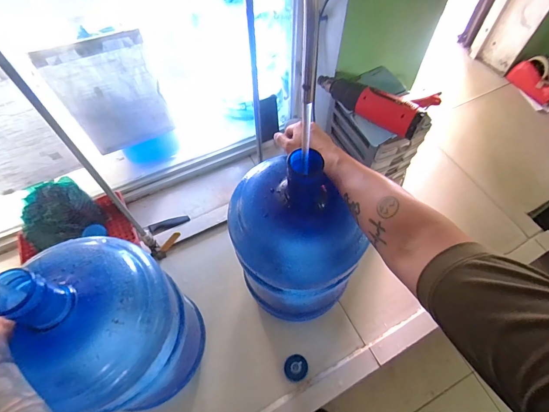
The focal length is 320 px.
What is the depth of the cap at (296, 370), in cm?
76.1
